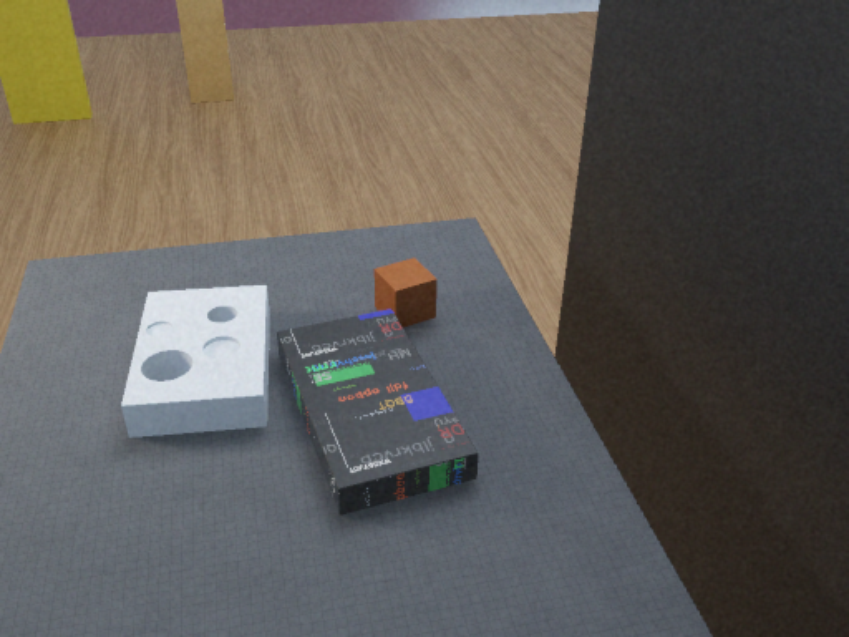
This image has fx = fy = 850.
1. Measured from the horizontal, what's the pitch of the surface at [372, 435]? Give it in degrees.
0 deg
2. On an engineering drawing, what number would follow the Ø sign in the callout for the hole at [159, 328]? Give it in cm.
2.7 cm
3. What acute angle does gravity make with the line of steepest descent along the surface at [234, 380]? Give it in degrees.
90 deg
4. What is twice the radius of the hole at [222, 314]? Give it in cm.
3.2 cm
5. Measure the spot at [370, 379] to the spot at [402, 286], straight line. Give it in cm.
14.1 cm
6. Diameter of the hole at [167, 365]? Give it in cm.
4.9 cm
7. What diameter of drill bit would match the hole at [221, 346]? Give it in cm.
3.7 cm
